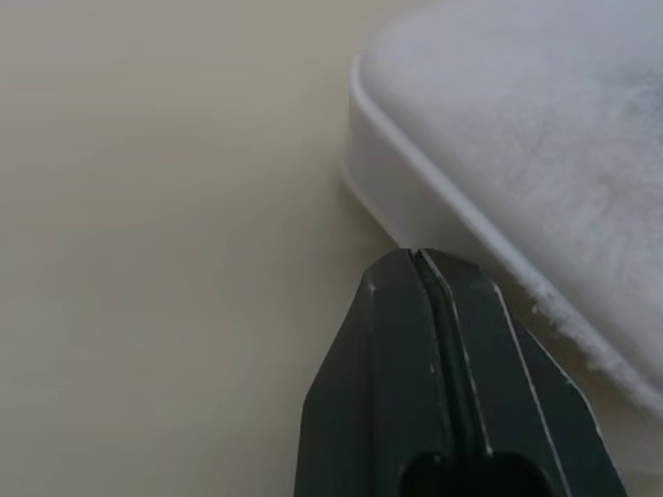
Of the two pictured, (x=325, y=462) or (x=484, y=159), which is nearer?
(x=325, y=462)

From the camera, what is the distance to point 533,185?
0.08m

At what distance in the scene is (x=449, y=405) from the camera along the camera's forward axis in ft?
0.20

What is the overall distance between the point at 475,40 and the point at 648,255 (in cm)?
4.4

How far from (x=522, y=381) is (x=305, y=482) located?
0.02 meters

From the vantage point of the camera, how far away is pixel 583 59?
0.10 metres

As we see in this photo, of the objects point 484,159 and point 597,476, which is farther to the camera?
point 484,159

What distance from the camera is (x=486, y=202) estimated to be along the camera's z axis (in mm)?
82

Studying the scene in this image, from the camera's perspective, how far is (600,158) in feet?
0.28

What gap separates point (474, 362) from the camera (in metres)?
0.06

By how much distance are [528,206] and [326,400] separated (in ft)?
0.12

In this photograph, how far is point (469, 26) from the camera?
98mm

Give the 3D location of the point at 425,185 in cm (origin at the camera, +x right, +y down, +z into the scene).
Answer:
(1.4, -0.9, 8.8)

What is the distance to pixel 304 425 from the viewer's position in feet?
0.20

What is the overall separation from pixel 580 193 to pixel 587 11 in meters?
0.04

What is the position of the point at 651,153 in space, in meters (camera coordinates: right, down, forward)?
(0.047, -0.014, 0.086)

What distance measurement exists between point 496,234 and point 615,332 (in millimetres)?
19

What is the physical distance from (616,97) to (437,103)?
0.095 ft

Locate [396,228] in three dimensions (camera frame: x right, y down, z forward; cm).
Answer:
(1.1, -0.3, 10.1)

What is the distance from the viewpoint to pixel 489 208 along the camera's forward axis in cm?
8.1
